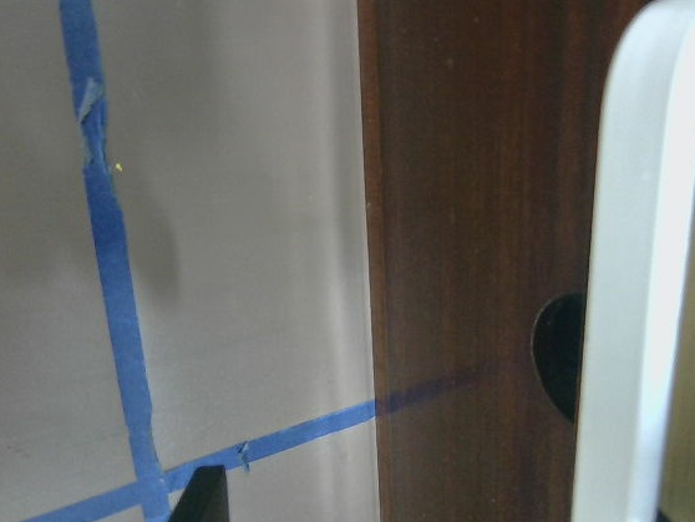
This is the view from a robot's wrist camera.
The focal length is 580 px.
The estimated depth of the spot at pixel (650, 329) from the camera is 10.2 cm.
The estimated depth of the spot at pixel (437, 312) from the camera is 21.0 cm.
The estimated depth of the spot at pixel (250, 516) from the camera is 24.8 cm.
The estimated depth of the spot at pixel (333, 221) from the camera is 24.0 cm.
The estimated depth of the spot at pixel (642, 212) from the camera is 10.1 cm.
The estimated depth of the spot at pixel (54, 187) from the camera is 18.7 cm.
